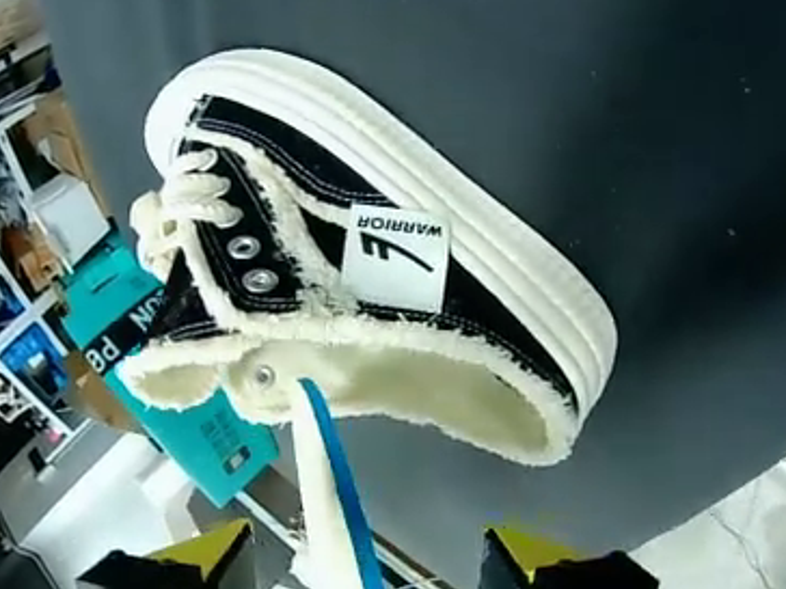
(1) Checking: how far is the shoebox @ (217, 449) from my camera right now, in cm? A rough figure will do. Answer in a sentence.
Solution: Measured from the camera, the shoebox @ (217, 449) is 59 centimeters away.
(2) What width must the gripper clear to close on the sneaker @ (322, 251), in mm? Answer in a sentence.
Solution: The breadth of the sneaker @ (322, 251) is about 120 millimeters.
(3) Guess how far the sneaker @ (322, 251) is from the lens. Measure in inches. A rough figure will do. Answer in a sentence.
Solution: The z-distance from the camera to the sneaker @ (322, 251) is 6 inches.
